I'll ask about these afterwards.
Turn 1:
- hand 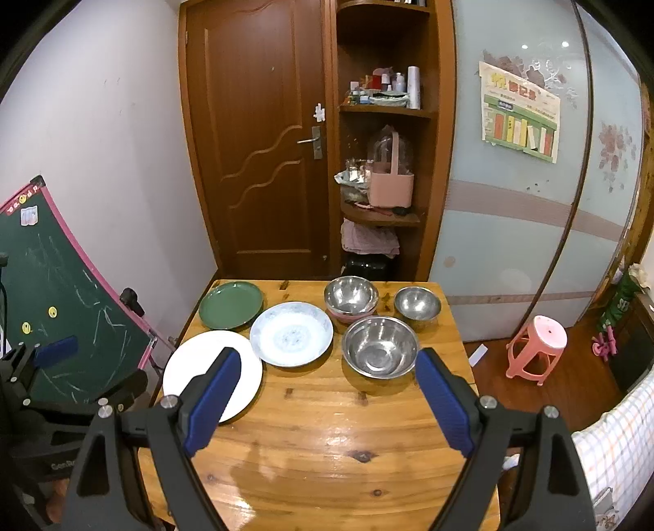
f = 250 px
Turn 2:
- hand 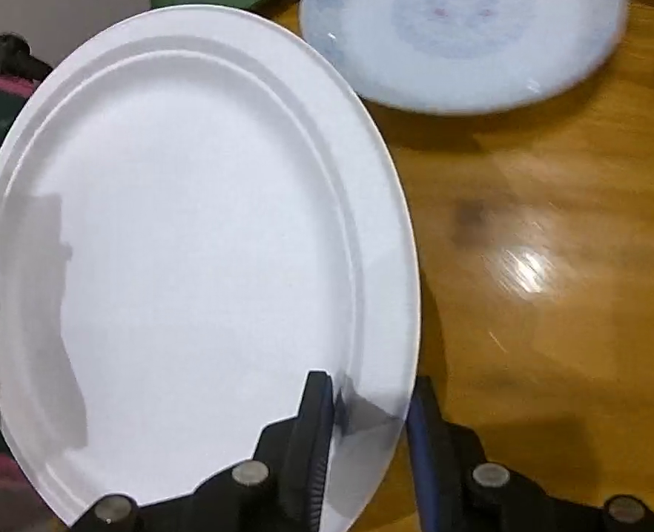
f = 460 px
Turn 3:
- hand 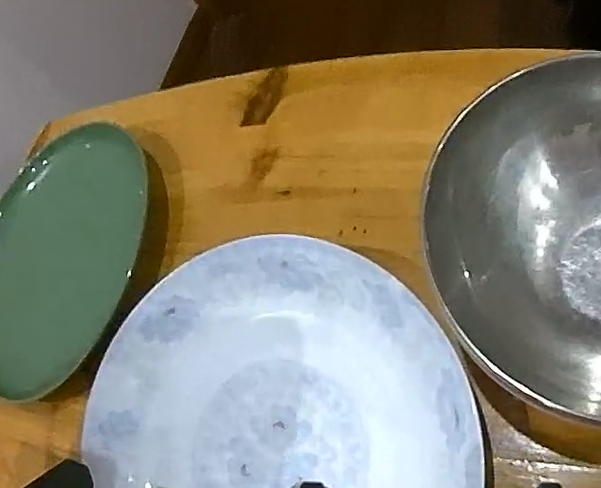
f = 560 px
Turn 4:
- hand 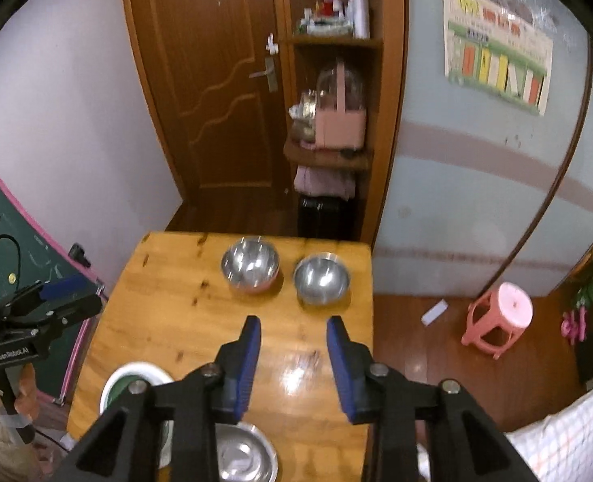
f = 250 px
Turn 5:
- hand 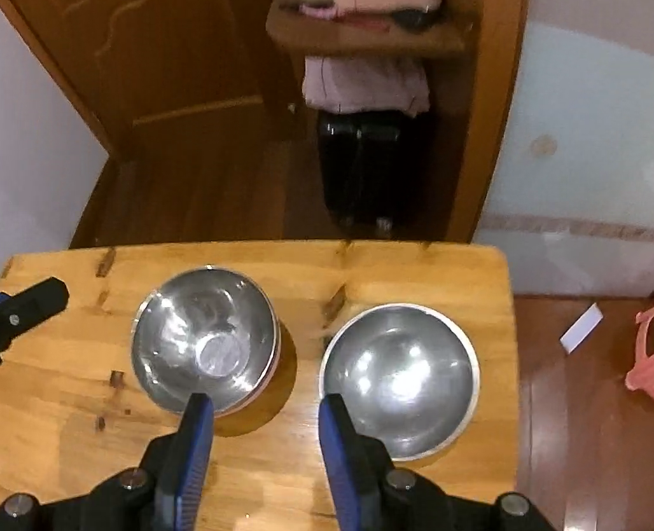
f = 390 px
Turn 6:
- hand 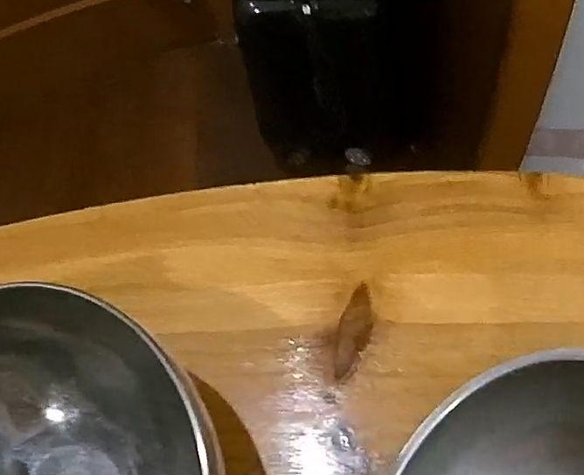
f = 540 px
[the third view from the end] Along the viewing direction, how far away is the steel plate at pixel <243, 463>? 28.5 cm
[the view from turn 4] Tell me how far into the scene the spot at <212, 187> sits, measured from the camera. 167.2 cm
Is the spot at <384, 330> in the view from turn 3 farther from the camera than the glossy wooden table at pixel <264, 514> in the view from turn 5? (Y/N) N
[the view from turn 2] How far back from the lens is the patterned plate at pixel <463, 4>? 22.2 cm
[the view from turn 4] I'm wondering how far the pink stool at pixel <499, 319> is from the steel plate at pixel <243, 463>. 113.1 cm
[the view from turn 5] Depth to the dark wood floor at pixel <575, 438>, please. 82.5 cm
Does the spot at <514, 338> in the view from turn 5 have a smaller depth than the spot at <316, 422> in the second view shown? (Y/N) N
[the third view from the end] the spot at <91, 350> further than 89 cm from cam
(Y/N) N
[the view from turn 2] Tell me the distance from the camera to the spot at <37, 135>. 17.7 cm
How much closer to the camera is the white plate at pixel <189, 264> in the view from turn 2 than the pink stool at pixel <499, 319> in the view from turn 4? 63.8 cm
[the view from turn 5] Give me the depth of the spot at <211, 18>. 97.2 cm
